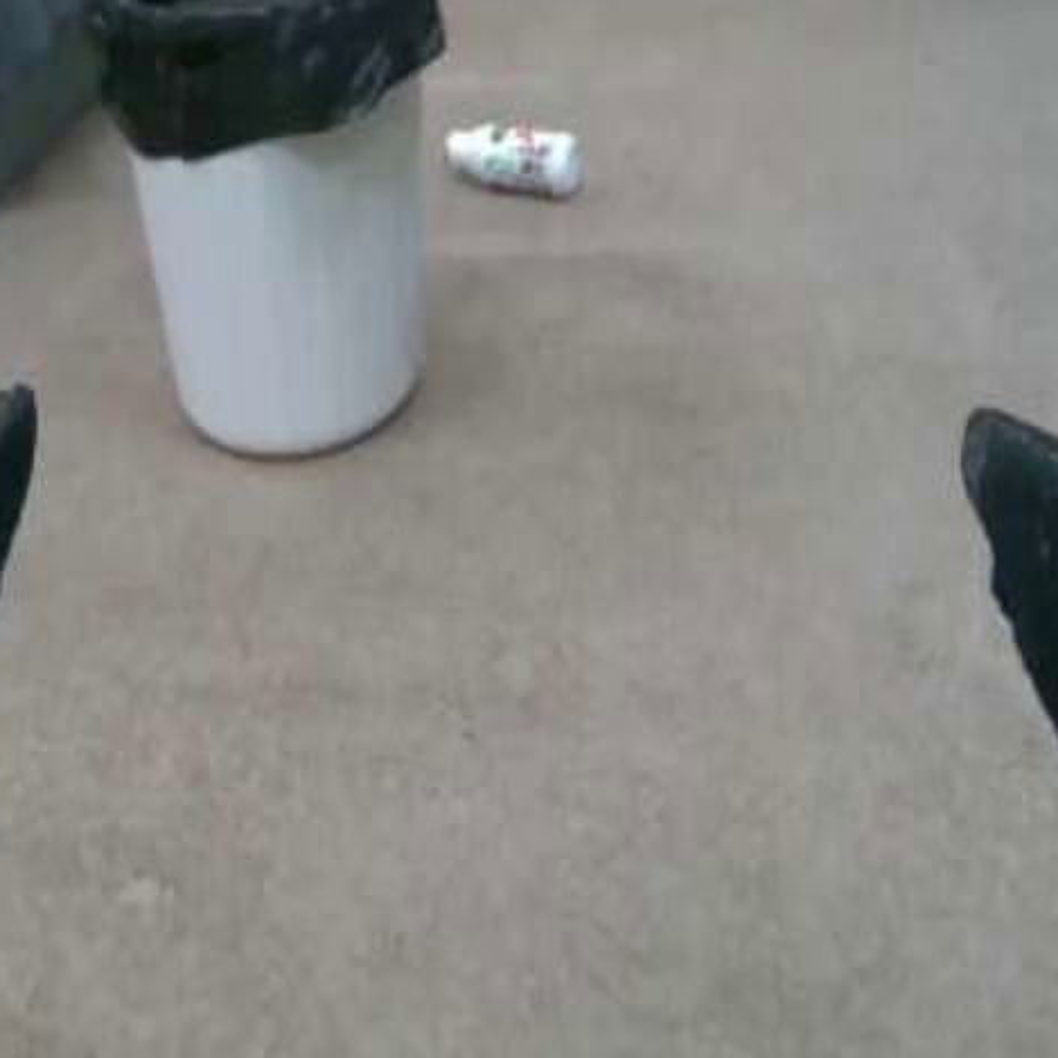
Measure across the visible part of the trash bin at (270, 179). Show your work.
Physical size ≈ 19.7 cm
Edge pixels: (136, 179), (420, 179)
Apparent size = 420 - 136 = 284 px
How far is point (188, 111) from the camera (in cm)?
70.8
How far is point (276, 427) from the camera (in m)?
0.799
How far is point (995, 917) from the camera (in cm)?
48.7
